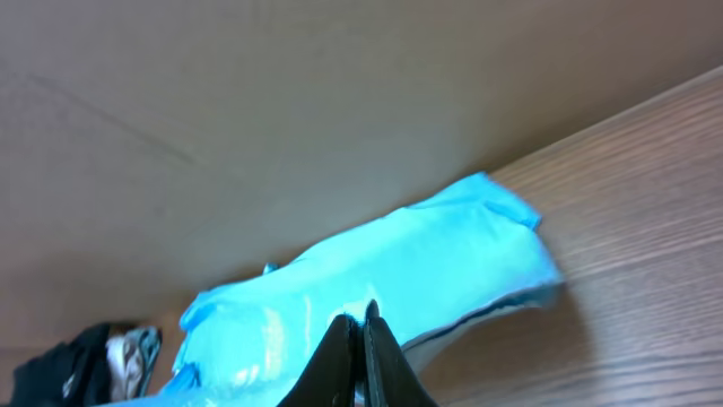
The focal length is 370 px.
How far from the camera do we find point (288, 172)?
0.459 meters

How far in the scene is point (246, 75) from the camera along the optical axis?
33.1 centimetres

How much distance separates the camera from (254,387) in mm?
567

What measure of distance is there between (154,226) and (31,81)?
24.4 centimetres

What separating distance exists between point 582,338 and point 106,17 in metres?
0.510

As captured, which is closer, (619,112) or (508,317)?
(508,317)

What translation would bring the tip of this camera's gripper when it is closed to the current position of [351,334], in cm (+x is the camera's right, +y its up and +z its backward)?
(-0.1, 0.3, 0.7)

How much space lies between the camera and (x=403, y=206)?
576mm

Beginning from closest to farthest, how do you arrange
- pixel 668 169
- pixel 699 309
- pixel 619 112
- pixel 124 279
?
pixel 699 309
pixel 668 169
pixel 619 112
pixel 124 279

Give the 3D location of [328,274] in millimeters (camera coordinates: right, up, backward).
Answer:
(-48, -115, -586)

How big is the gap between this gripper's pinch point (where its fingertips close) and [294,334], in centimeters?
51.8

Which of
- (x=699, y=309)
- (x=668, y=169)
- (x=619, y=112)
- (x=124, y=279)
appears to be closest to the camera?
(x=699, y=309)

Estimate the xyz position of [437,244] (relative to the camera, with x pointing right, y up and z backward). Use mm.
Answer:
(109, -58, -502)

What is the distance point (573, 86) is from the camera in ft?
1.337

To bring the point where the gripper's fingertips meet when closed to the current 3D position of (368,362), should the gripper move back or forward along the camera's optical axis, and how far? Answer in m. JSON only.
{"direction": "back", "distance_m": 0.025}

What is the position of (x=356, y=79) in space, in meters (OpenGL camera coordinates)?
(-0.002, 0.119, -0.357)

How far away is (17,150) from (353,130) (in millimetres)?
333

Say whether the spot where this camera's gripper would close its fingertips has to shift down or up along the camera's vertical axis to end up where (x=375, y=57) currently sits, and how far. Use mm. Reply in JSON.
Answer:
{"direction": "up", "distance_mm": 169}

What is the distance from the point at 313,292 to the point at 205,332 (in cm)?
26.0

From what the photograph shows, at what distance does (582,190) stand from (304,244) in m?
0.418

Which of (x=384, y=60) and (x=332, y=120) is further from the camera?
(x=332, y=120)

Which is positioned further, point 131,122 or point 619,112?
point 619,112

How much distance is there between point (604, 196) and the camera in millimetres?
419

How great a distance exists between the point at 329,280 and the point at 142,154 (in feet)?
1.045

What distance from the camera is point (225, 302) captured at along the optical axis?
685 mm

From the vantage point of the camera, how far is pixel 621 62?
388 mm

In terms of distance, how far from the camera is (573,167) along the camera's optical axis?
453mm
